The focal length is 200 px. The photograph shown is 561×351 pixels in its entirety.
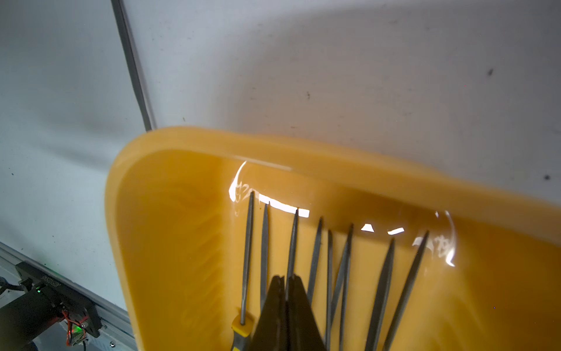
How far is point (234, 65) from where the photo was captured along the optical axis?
111 millimetres

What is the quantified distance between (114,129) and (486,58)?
0.233 metres

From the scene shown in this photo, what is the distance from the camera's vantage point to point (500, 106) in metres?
0.079

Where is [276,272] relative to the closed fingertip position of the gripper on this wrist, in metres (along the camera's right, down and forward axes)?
(-0.004, 0.015, 0.048)

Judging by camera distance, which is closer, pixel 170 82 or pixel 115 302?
pixel 170 82

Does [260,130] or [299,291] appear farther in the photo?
[260,130]

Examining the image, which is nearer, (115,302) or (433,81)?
(433,81)

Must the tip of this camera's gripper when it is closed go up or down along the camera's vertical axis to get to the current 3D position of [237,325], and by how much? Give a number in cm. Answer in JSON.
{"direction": "down", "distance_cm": 6.6}

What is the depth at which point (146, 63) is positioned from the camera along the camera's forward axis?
13.1 centimetres

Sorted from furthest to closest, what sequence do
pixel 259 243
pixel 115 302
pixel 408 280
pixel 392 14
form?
pixel 115 302 → pixel 259 243 → pixel 408 280 → pixel 392 14

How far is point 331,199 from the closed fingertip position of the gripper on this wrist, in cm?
5.0

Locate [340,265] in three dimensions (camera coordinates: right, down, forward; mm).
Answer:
(36, 51, 120)

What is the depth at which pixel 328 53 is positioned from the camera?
9.3 cm

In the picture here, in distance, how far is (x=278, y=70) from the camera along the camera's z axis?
103 mm

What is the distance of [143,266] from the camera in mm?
96

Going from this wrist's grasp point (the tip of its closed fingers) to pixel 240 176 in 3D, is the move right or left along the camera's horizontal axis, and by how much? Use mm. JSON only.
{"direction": "left", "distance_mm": 28}

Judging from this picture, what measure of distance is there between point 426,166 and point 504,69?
0.138 feet

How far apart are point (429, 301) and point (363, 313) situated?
3.9cm

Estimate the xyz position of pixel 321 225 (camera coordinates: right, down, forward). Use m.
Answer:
(0.024, 0.029, 0.119)

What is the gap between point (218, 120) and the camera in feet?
0.410

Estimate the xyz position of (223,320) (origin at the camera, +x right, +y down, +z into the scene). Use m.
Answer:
(-0.050, 0.115, 0.167)

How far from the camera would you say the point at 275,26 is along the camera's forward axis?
9.8 cm

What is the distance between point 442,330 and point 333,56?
0.144 metres

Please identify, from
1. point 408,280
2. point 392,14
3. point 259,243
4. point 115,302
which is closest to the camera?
point 392,14

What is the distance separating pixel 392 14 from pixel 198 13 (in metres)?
0.098

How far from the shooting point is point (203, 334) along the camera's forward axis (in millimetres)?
151

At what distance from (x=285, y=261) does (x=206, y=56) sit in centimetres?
13.2
